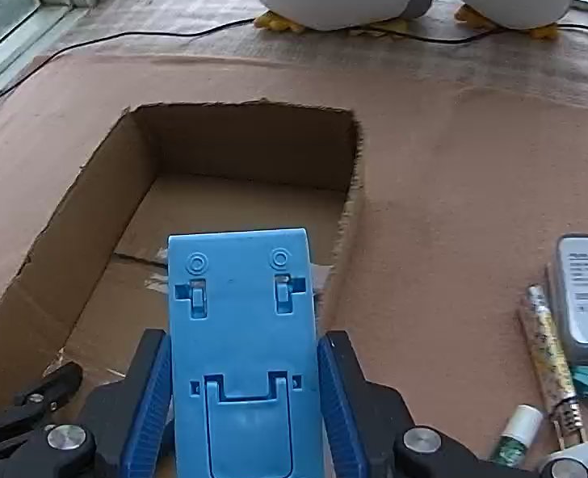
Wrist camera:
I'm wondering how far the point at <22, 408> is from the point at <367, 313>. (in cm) 19.1 cm
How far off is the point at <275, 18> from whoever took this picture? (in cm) 47.0 cm
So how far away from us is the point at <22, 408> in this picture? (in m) 0.209 m
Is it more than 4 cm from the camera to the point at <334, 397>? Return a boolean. True
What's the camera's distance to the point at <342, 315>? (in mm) 278 mm
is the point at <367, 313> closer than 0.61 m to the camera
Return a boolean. True
